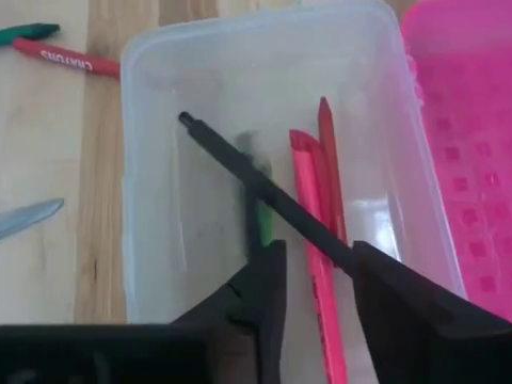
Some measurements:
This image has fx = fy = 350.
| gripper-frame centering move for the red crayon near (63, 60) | left: 14.0 cm / up: 5.9 cm |
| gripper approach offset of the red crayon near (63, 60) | 11.7 cm |
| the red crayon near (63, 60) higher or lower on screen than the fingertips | higher |
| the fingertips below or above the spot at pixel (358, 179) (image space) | below |
